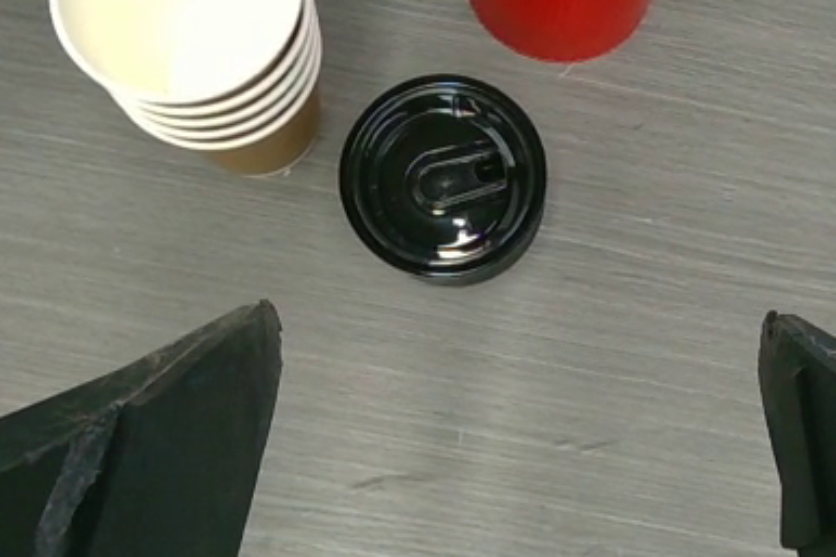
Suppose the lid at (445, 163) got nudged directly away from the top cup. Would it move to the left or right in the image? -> right
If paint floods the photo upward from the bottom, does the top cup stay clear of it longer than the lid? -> yes
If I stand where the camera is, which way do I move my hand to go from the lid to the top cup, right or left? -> left
